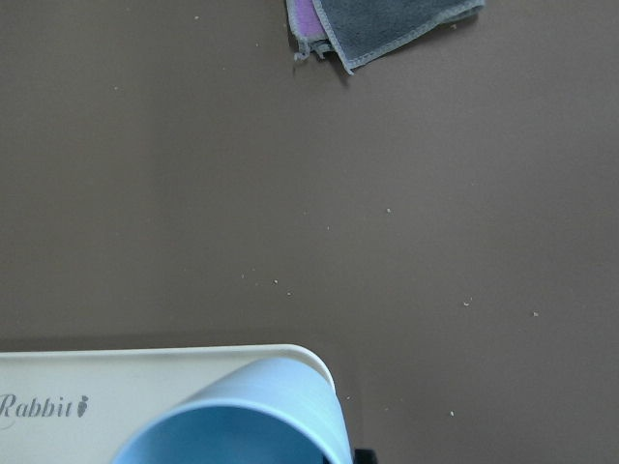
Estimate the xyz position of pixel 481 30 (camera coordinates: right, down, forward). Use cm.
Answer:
(11.8, -13.9, 31.0)

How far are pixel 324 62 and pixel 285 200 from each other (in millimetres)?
103

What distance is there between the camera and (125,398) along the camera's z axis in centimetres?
33.6

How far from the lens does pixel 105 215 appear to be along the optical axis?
0.341 meters

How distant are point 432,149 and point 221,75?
163mm

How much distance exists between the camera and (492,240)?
0.309 meters

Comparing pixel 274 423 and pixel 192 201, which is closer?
pixel 274 423

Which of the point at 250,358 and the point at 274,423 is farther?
the point at 250,358

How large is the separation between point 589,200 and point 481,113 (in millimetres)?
93

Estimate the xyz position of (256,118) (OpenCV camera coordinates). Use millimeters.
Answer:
(-40, -82, 328)

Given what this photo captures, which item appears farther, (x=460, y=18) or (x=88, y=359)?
(x=88, y=359)

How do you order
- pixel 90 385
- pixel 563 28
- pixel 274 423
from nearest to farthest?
1. pixel 274 423
2. pixel 563 28
3. pixel 90 385

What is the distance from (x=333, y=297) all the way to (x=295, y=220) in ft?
0.202

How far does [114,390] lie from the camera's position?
337 millimetres

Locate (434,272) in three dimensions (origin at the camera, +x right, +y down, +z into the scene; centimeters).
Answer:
(8.7, 2.9, 31.3)

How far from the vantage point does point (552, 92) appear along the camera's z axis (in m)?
0.305

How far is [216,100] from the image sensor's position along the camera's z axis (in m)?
0.331

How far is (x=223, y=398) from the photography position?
18.0 cm

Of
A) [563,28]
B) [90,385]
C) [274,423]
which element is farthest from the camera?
[90,385]

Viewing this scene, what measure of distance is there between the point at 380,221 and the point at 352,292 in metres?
0.054

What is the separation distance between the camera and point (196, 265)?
33.3cm

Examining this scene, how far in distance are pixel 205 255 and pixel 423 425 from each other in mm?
197

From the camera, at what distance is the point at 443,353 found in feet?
1.024
